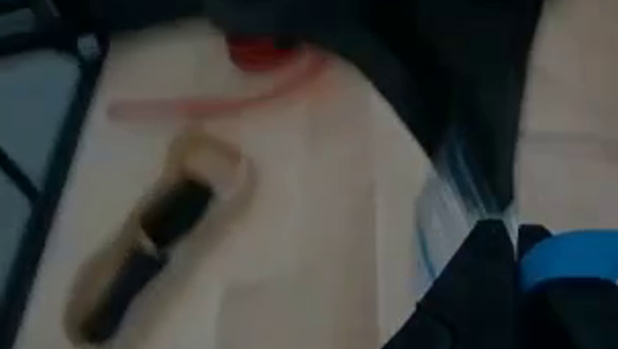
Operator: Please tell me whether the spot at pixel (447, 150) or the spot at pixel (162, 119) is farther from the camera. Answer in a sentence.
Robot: That's the spot at pixel (162, 119).
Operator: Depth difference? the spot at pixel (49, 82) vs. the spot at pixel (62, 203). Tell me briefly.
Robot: 8.1 cm.
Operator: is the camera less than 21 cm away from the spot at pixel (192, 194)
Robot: Nope.
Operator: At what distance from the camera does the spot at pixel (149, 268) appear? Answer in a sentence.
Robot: It's 38.3 cm away.
